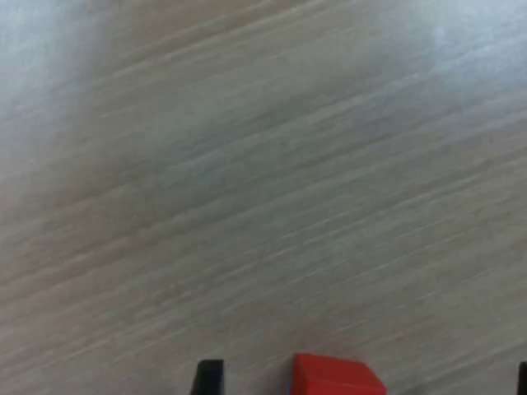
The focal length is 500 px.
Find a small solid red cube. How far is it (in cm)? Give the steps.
Pixel: (317, 374)
Edge pixels: (293, 374), (374, 374)
Size in the image = 374 - 293 = 81 px
Actual size: about 2.7 cm
Depth = focal length * actual size / size in the image = 500 * 2.7 / 81 = 16.7 cm
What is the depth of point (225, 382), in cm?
17.7
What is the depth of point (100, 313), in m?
0.174
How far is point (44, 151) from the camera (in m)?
0.173
